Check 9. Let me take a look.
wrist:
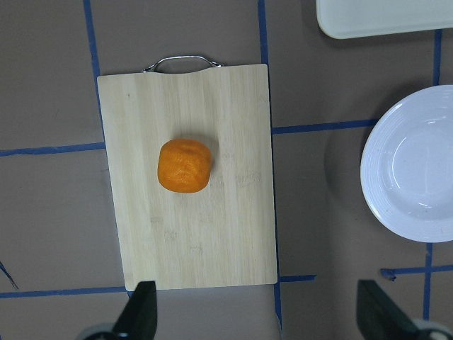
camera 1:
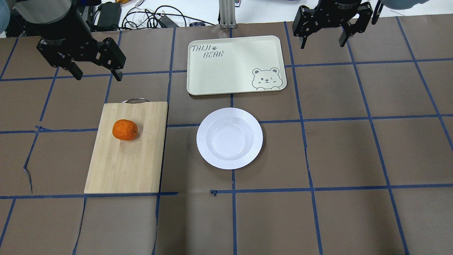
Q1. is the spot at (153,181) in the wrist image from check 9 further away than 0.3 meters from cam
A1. yep

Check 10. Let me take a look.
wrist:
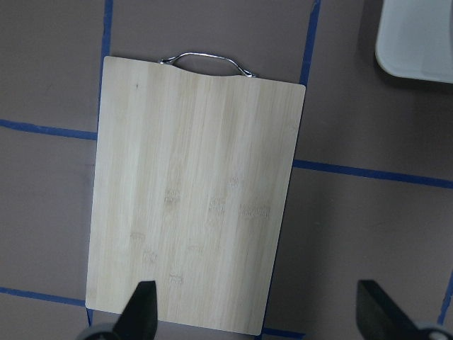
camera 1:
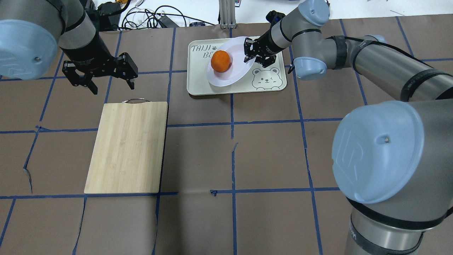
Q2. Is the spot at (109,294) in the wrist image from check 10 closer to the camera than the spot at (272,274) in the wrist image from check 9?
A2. yep

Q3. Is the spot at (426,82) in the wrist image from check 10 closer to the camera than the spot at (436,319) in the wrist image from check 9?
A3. yep

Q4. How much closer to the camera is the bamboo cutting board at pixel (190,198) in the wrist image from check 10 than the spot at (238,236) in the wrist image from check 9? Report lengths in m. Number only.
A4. 0.090

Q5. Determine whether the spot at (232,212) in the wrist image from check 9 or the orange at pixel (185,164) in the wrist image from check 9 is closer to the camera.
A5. orange at pixel (185,164) in the wrist image from check 9

